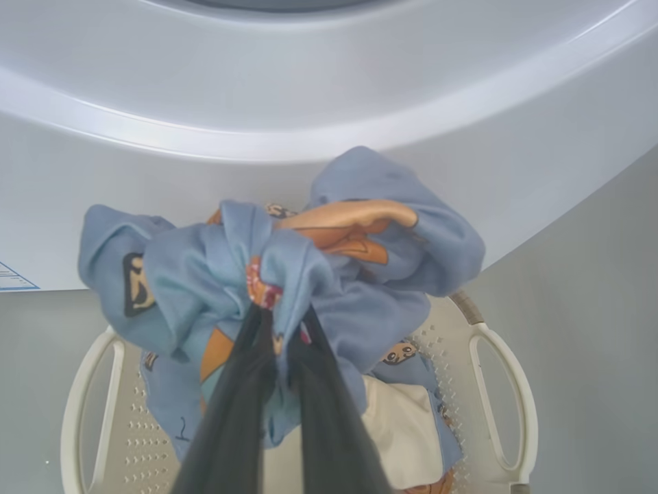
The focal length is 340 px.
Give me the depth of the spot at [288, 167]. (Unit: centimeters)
22.0 centimeters.

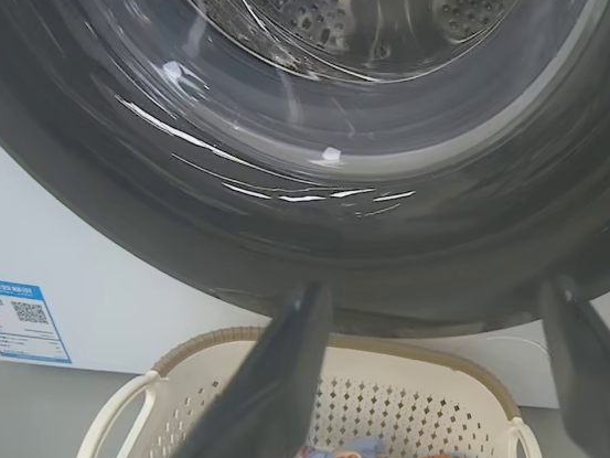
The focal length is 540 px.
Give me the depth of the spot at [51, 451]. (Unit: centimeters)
55.0 centimeters.

